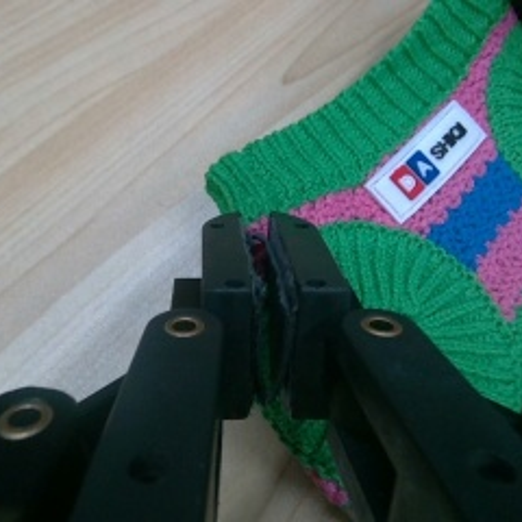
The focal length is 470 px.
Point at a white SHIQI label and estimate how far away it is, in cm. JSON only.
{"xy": [427, 159], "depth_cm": 12.1}
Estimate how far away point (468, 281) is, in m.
0.11
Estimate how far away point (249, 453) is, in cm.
11.0
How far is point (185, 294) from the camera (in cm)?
9.2
